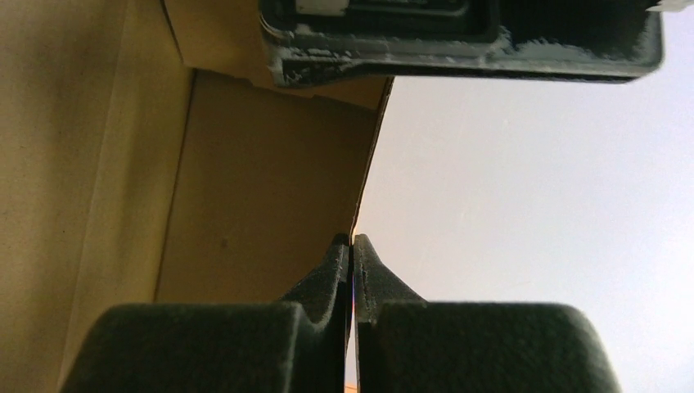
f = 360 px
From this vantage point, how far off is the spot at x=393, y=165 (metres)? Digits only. 0.653
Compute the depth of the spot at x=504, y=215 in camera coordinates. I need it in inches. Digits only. 25.7
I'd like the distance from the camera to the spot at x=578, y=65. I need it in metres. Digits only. 0.089
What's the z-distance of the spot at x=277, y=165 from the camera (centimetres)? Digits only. 19.0
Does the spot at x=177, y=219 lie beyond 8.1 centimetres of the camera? yes
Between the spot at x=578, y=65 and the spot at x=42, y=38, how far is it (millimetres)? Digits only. 137
